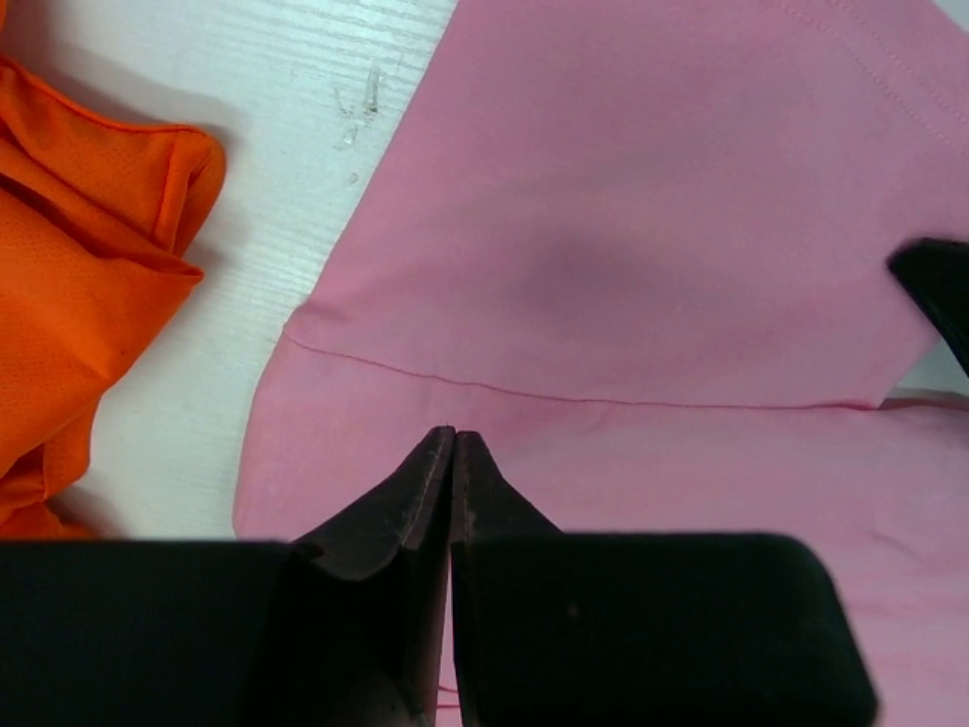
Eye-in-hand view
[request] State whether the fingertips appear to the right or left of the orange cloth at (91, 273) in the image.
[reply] right
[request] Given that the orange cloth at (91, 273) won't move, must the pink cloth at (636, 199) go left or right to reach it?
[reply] left
